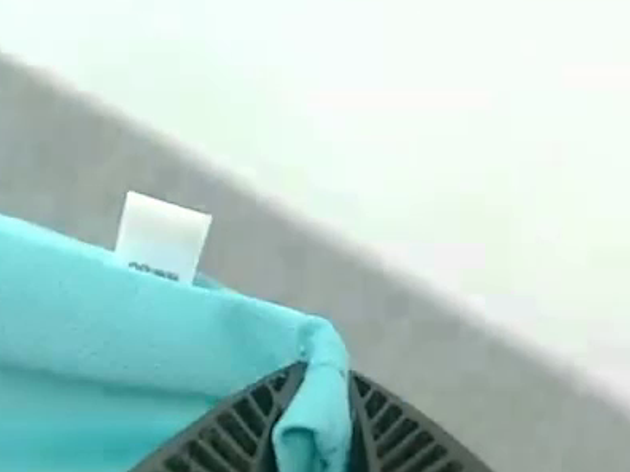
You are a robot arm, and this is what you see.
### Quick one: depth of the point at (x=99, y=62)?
Roughly 0.552 metres from the viewpoint.

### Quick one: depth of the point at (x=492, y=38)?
Roughly 0.460 metres from the viewpoint.

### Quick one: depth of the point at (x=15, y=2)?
Roughly 0.538 metres from the viewpoint.

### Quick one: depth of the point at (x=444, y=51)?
Roughly 0.474 metres from the viewpoint.

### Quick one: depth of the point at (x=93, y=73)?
Roughly 0.560 metres from the viewpoint.

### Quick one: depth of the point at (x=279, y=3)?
Roughly 0.485 metres from the viewpoint.

